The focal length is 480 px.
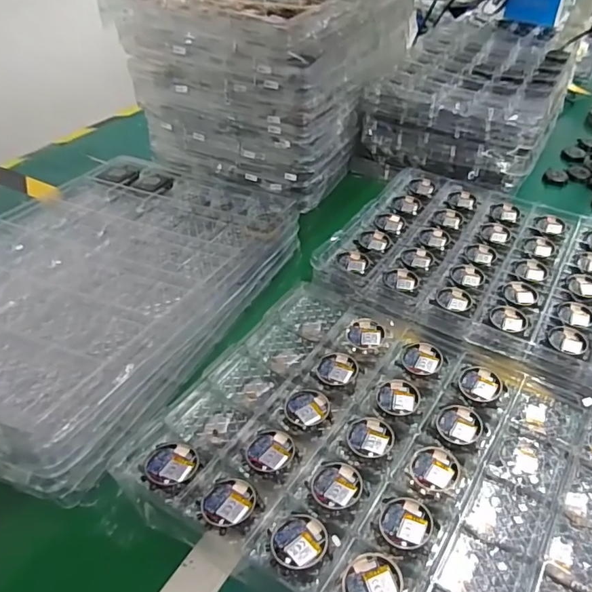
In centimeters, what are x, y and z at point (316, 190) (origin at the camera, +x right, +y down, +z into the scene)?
(4.1, -16.7, 82.0)

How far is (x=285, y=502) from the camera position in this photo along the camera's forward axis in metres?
0.393

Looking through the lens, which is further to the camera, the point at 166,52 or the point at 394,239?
the point at 166,52

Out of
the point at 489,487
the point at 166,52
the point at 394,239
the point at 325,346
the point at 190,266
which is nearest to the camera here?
the point at 489,487

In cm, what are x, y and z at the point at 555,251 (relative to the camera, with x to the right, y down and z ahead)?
(36.4, -6.1, 63.4)

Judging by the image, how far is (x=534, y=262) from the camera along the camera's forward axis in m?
0.619

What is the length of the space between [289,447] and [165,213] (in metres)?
0.384

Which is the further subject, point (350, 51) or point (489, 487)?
point (350, 51)

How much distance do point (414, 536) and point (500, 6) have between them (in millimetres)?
1735

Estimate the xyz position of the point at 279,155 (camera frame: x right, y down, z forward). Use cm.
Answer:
(-1.8, -20.9, 78.4)

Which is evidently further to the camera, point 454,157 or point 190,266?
point 454,157

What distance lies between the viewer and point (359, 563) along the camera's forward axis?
0.343 m

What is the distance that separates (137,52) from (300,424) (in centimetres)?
62.2

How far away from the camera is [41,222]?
0.675 meters

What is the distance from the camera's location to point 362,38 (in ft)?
2.600

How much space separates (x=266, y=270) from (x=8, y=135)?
121.9 centimetres

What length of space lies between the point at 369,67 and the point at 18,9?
3.492 feet

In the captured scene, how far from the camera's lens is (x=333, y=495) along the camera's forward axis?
393mm

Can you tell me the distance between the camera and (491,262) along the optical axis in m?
0.625

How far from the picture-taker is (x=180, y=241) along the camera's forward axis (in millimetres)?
632

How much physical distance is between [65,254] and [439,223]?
48.5cm

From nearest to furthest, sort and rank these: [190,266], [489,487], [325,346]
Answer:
[489,487], [325,346], [190,266]

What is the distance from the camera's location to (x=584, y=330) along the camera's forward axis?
20.39 inches
